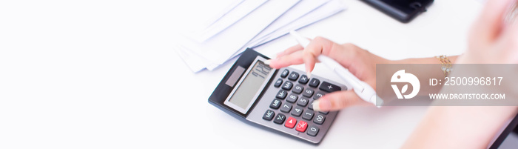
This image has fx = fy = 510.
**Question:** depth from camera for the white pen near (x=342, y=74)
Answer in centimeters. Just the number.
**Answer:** 57.5

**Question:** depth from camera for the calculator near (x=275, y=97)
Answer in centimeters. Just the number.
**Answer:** 61.2

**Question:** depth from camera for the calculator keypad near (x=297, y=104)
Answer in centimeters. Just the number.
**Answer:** 60.1

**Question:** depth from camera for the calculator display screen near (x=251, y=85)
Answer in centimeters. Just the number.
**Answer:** 62.5

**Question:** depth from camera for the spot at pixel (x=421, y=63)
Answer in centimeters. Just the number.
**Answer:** 63.5

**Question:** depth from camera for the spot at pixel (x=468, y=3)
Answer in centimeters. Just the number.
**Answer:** 75.4

